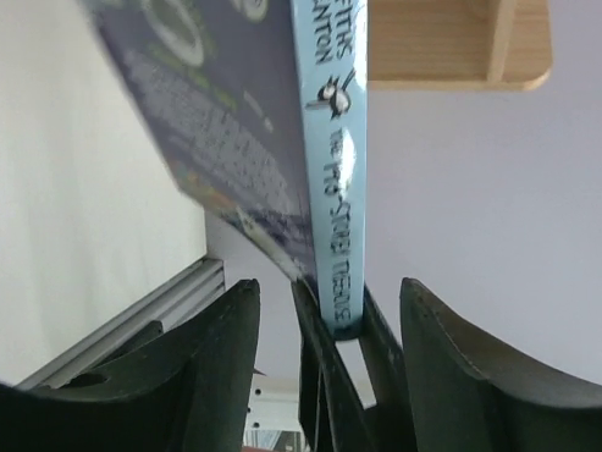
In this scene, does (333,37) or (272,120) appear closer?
(333,37)

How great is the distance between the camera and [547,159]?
666 millimetres

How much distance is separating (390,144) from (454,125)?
3.88 inches

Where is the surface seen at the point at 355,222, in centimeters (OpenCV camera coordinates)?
(1.7, -0.1, 14.3)

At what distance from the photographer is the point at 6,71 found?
42.3 cm

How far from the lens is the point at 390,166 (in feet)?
2.400

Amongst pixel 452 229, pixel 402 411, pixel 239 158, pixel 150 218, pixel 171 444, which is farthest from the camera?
pixel 452 229

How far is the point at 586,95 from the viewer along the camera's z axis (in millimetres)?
632

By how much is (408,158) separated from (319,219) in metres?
0.610

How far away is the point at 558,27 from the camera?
620mm

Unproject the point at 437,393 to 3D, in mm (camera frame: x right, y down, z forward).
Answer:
(26, 32, 88)

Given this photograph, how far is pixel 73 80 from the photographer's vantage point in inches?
19.62

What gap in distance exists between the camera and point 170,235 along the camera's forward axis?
700mm

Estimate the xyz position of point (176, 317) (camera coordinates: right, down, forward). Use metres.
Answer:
(-0.188, 0.138, 0.733)

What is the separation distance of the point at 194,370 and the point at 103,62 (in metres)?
0.537

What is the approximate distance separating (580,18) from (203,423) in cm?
72.2

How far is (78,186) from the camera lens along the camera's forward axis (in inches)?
20.40

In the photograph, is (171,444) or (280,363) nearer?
(171,444)

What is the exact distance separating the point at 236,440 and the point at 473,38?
20.88 inches

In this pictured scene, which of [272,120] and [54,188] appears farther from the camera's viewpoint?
[54,188]

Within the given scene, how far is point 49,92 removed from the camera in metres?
0.469

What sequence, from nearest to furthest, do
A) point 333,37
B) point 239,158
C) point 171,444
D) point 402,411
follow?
point 171,444 → point 333,37 → point 239,158 → point 402,411
